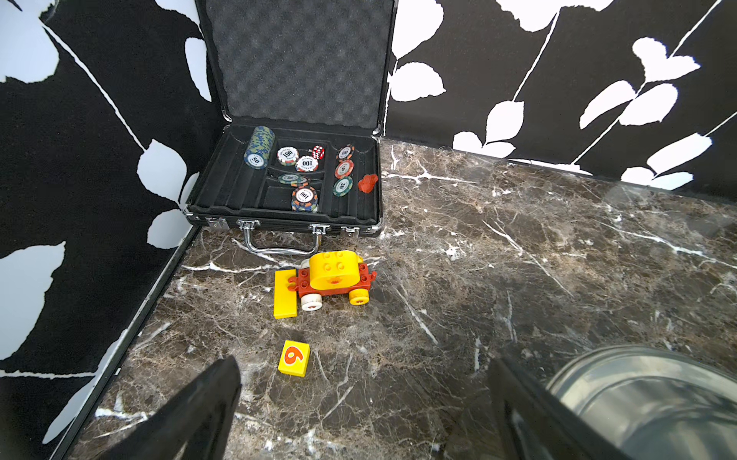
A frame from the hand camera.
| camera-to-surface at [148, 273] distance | 37.4 cm. |
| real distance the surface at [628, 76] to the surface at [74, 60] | 77.0 cm. |
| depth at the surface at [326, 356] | 31.8 cm. |
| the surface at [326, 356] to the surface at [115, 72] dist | 38.9 cm. |
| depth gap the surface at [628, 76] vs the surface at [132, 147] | 12.5 cm. |
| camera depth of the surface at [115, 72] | 28.7 cm. |
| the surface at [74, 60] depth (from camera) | 24.8 cm. |
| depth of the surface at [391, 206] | 46.0 cm. |
